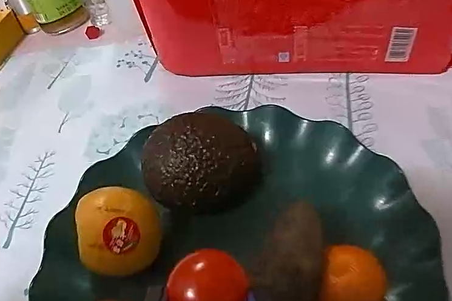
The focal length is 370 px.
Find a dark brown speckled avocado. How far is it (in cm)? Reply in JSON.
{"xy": [199, 164], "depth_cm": 20.2}
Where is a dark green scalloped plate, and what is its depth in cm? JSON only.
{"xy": [405, 207], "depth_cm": 19.9}
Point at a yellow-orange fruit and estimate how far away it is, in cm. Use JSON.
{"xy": [117, 240], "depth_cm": 19.0}
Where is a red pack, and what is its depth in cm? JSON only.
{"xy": [302, 6], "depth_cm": 23.7}
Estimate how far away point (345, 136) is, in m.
0.23
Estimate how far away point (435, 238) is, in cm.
17.8
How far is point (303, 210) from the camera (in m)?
0.17
